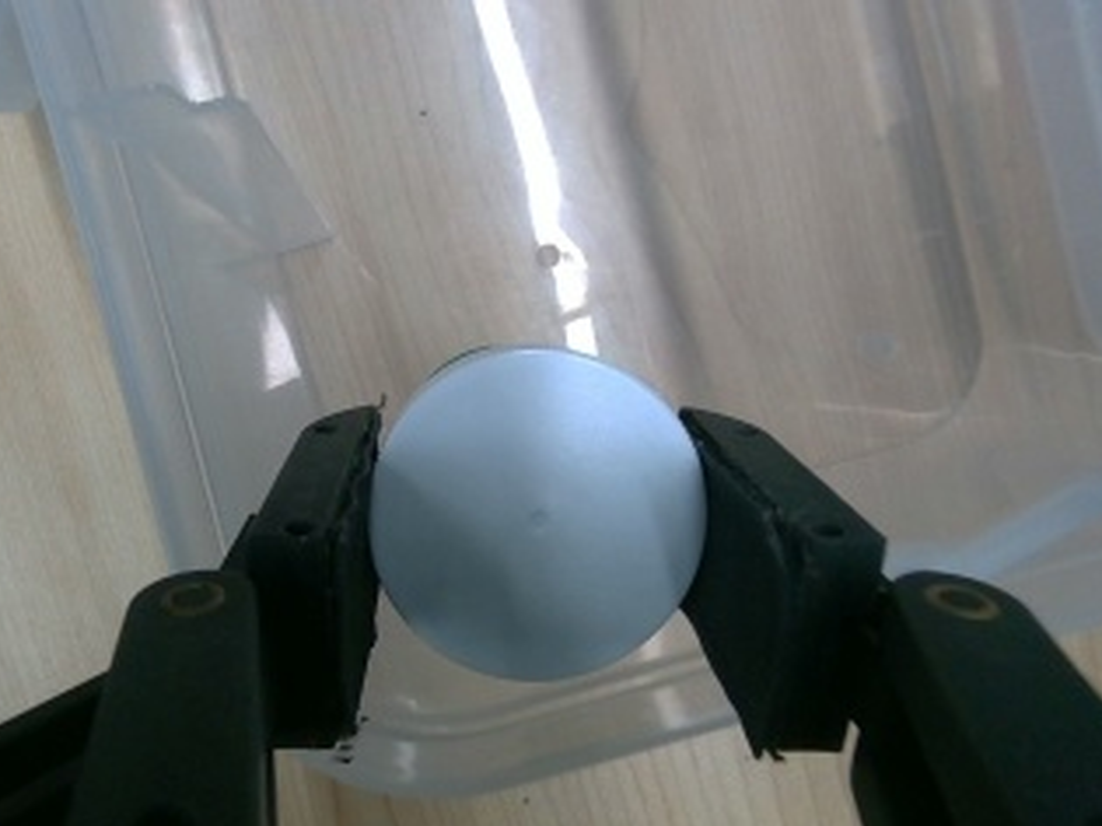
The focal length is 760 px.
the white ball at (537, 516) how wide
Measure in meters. Roughly 0.038 m.
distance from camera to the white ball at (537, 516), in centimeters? Roughly 8.5 cm.
